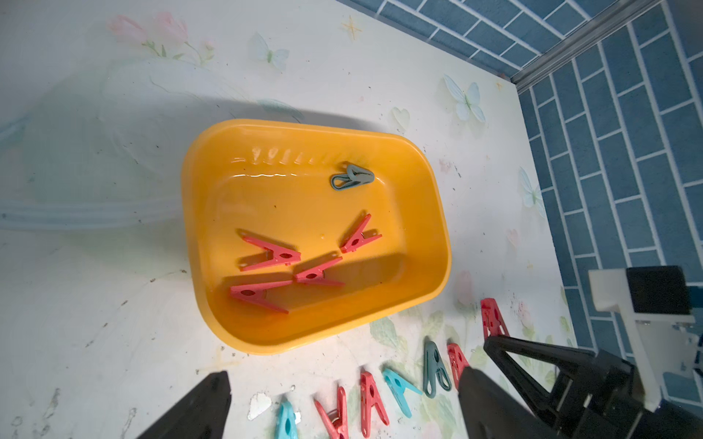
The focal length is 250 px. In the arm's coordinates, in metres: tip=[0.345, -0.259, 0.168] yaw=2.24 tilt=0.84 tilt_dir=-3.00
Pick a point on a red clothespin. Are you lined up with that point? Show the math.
Red clothespin: pixel (369, 390)
Where the gripper would land, going straight down: (280, 338)
Offset right in the picture ≈ 0.114 m
Offset up in the picture ≈ -0.065 m
Picture right, in the arm's axes = (cos(yaw), sin(yaw)) = (cos(2.24), sin(2.24)) = (-0.620, 0.784)
Picture up, in the arm's axes = (-sin(yaw), cos(yaw)) = (-0.784, -0.620)
Move = offset right × picture right + offset up × picture up = 0.114 × (-0.620, 0.784) + (-0.065) × (-0.784, -0.620) = (-0.020, 0.130) m
Target = tip + move = (0.345, -0.259) + (-0.020, 0.130) = (0.325, -0.129) m
Distance to move = √((-0.020)² + 0.130²) = 0.132 m
Lined up (within 0.02 m)? 0.132 ≥ 0.02, so no
